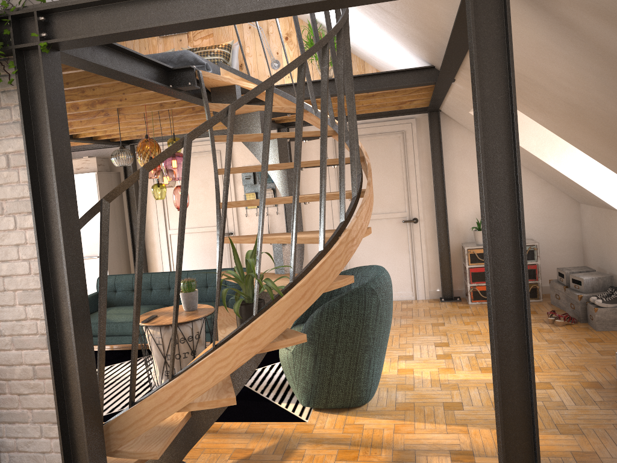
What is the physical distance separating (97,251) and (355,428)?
4.74 m

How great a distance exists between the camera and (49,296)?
2403 millimetres

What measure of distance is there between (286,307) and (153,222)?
5255mm

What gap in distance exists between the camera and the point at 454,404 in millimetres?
3754

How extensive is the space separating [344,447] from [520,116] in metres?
3.64

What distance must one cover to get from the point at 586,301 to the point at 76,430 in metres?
4.75

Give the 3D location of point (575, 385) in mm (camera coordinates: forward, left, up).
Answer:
(3890, -1943, -1287)

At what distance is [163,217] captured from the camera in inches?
292

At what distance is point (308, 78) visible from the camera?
166 inches

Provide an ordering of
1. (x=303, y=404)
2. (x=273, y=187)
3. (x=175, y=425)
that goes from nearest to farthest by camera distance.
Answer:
(x=175, y=425)
(x=303, y=404)
(x=273, y=187)

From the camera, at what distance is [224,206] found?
258 centimetres

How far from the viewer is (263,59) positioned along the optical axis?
6.97m

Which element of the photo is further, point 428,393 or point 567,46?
point 428,393

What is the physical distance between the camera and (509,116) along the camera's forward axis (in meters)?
2.01

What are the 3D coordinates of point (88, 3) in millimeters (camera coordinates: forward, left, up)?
(2250, 926, 863)

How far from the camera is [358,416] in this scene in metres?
3.71

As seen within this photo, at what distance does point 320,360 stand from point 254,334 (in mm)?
1250

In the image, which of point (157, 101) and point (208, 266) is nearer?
point (157, 101)

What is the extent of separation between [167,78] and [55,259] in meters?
1.67

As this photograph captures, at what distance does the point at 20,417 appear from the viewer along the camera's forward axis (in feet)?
8.38

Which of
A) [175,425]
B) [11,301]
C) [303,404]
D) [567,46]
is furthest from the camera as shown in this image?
[303,404]

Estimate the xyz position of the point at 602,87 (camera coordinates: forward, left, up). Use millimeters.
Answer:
(2453, -1350, 556)

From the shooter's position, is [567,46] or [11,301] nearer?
[567,46]
